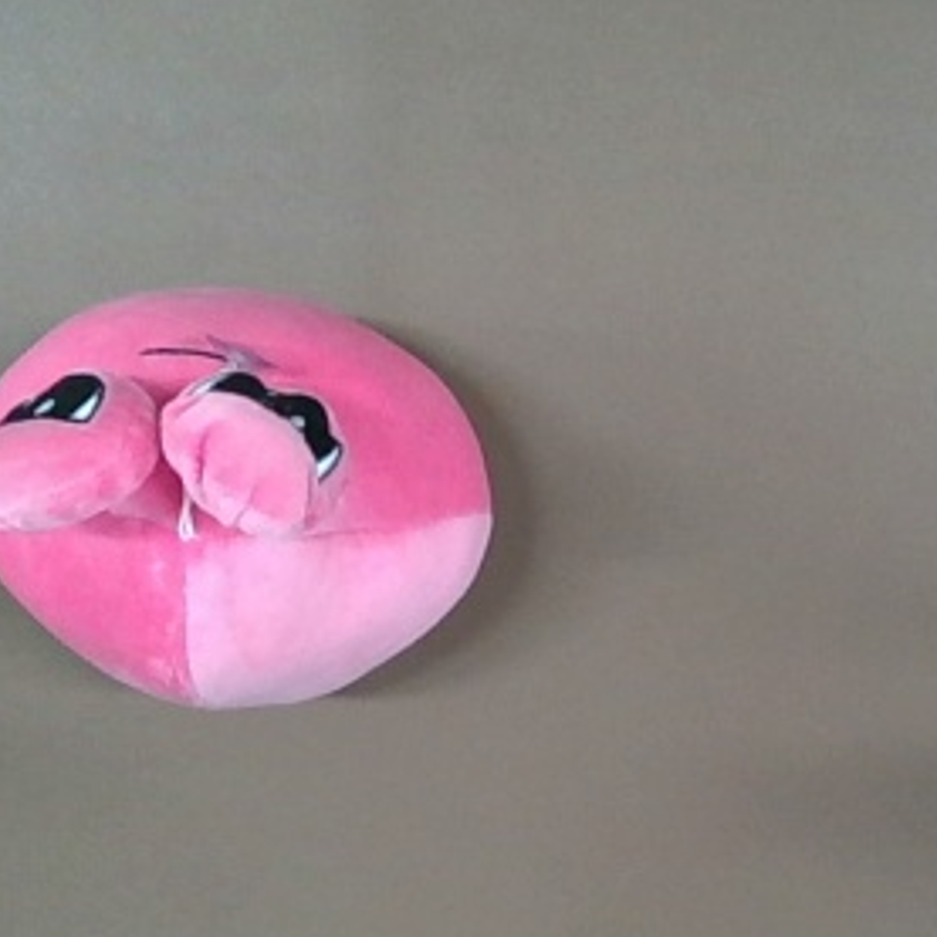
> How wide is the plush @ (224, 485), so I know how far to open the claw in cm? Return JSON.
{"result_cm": 15.7}
